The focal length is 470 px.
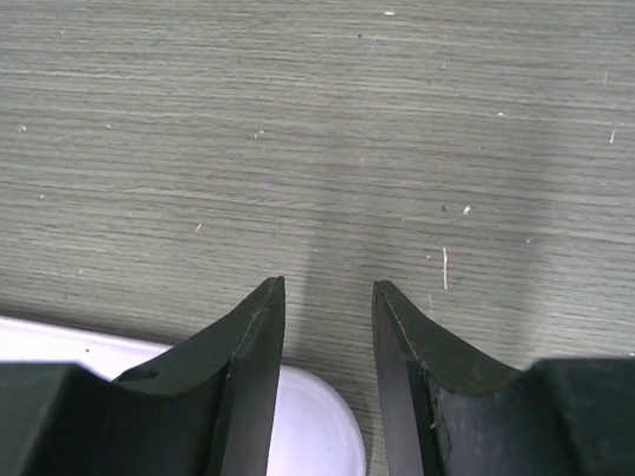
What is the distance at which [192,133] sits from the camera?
209 millimetres

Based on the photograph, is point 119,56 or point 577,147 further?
point 119,56

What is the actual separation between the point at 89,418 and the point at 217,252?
0.545 feet

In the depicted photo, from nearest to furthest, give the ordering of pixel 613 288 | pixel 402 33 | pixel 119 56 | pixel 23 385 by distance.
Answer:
pixel 23 385
pixel 613 288
pixel 402 33
pixel 119 56

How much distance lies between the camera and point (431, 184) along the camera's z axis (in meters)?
0.188

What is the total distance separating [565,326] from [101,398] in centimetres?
17.7

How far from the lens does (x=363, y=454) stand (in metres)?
0.177

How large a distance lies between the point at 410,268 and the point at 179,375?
0.127 meters

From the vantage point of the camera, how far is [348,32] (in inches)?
7.85

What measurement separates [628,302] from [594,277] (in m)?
0.015

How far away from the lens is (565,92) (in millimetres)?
181

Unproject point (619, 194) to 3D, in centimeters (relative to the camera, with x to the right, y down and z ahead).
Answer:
(11.7, -1.7, 17.4)

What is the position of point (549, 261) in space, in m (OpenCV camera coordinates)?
(0.090, 0.009, 0.177)

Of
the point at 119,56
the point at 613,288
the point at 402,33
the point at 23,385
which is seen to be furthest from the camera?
the point at 119,56

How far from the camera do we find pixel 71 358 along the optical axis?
0.681 feet

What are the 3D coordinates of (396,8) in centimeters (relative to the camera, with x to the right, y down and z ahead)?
(3.4, -9.8, 19.7)

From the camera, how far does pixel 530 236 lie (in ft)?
0.588

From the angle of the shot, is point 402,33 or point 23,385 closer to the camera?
point 23,385

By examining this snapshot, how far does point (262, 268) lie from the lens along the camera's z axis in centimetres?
19.8

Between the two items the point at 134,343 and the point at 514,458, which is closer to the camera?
the point at 514,458

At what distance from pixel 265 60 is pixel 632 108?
151 mm

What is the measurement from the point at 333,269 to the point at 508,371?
11.8cm

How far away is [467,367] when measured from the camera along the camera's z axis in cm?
7.8
